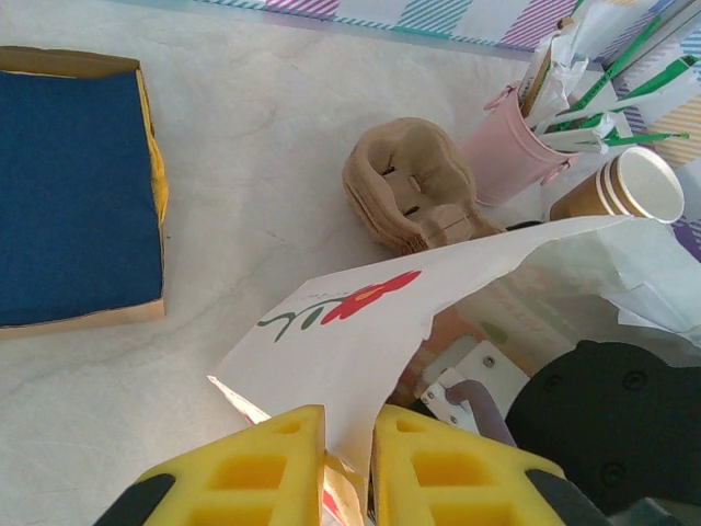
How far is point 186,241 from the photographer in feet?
1.221

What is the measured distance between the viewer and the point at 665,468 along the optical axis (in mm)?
99

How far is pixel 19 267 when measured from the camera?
0.951 ft

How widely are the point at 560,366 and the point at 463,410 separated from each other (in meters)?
0.071

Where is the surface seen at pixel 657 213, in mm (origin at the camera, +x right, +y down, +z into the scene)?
(314, -51, 427)

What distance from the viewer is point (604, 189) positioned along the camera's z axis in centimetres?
44.1

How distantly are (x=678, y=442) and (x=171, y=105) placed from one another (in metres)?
0.438

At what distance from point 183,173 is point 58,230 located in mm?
119

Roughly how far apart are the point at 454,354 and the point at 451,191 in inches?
8.62

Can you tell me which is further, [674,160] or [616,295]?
[674,160]

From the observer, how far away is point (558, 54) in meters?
0.331

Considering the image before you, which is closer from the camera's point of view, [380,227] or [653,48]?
[380,227]

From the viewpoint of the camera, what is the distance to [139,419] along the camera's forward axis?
0.317 metres

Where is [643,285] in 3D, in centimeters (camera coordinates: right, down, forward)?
(10.7, 0.8, 15.3)

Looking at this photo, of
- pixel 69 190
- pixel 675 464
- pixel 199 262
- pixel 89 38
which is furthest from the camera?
pixel 89 38

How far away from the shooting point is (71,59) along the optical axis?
33.2 cm

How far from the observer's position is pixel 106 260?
0.307 metres

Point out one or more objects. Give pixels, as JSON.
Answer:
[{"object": "printed red flower", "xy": [367, 298]}]
